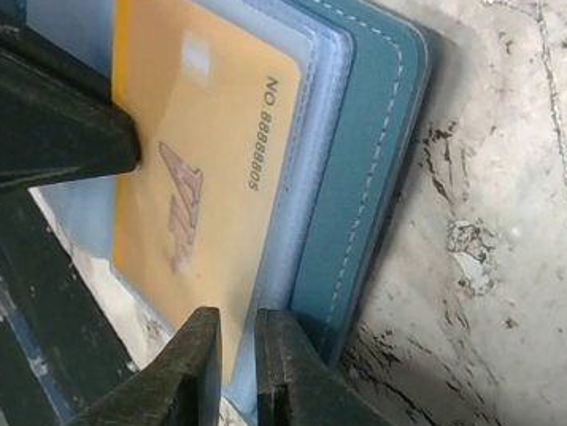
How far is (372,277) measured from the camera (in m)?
0.13

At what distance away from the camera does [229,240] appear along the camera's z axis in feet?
0.49

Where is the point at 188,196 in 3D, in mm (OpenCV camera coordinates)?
(-22, -4, 158)

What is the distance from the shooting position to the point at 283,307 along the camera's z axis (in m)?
0.14

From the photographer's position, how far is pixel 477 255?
114 mm

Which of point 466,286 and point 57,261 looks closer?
point 466,286

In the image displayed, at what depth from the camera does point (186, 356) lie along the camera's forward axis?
109mm

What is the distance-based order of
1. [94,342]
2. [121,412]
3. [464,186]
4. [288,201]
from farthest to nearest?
[94,342], [288,201], [464,186], [121,412]

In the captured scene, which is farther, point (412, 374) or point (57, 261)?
point (57, 261)

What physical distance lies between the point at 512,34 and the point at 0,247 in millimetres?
250

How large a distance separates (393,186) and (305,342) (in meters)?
0.03

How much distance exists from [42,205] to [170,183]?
11.3 centimetres

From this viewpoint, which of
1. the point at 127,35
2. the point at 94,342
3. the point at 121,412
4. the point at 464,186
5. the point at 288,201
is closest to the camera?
the point at 121,412

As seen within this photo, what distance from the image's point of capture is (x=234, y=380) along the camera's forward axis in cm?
16.3

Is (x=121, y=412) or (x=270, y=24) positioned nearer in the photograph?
(x=121, y=412)

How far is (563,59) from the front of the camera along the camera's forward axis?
9.9cm

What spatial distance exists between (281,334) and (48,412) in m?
0.19

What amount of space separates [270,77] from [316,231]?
3.1cm

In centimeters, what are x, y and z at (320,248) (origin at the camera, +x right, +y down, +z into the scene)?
(0.7, 0.7, 13.4)

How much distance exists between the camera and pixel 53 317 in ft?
0.87

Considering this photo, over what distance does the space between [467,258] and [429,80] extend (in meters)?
0.03

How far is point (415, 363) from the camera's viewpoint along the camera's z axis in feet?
0.42

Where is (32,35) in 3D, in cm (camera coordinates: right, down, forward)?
(-5.9, -4.1, 16.1)
